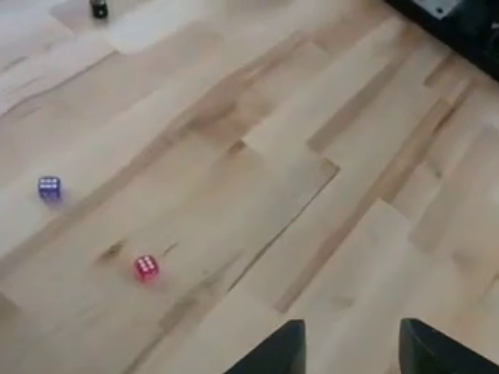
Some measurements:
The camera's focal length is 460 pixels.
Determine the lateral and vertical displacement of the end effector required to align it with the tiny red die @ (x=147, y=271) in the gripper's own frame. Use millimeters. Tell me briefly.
Shift 133 millimetres to the left and 67 millimetres down.
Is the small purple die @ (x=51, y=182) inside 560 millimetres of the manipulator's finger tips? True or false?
True.
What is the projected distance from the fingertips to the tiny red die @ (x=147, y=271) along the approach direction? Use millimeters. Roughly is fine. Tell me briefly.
Still 210 millimetres.
